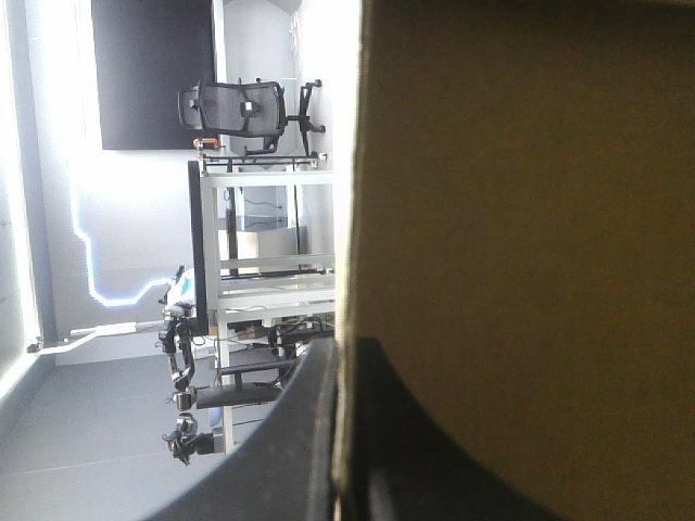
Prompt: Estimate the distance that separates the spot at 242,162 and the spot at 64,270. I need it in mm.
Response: 1394mm

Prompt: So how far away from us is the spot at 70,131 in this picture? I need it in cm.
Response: 354.6cm

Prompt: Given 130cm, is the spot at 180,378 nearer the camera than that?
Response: no

